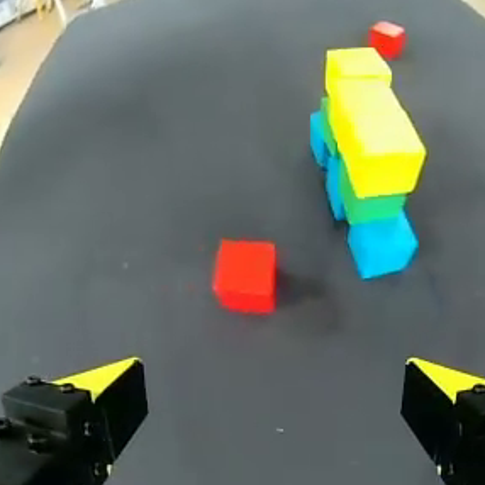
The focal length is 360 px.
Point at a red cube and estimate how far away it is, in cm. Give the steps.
Location: (245, 280)
Edge pixels: (214, 274), (275, 278)
Apparent span = √((275 − 214)² + (278 − 274)²) = 61 px
Real span ≈ 3.2 cm
Depth = focal length × real span / apparent span = 360 × 3.2 / 61 = 18.9 cm
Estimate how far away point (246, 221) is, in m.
0.236
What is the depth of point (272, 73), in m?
0.321
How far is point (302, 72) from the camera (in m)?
0.321
